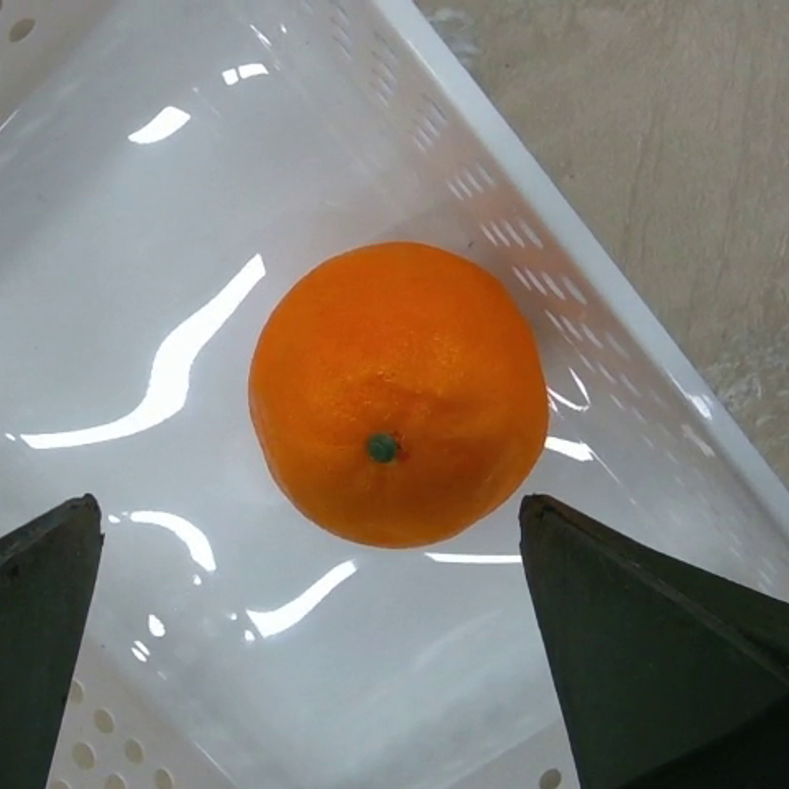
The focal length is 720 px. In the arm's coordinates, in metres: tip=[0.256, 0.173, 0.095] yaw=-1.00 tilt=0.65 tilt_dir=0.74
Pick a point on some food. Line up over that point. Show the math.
Food: pixel (395, 377)
Where the gripper would land: (319, 507)
Offset right in the picture ≈ 0.016 m
Offset up in the picture ≈ 0.031 m
Picture right, in the arm's axes = (cos(yaw), sin(yaw)) = (cos(-1.00), sin(-1.00)) = (0.540, -0.841)
Picture up, in the arm's axes = (-sin(yaw), cos(yaw)) = (0.841, 0.540)
Move = offset right × picture right + offset up × picture up = 0.016 × (0.540, -0.841) + 0.031 × (0.841, 0.540) = (0.035, 0.003) m
Target = tip + move = (0.256, 0.173) + (0.035, 0.003) = (0.291, 0.176) m
Length of the move = √(0.035² + 0.003²) = 0.035 m
Lined up to begin with (within 0.02 m)? 0.035 ≥ 0.02, so no
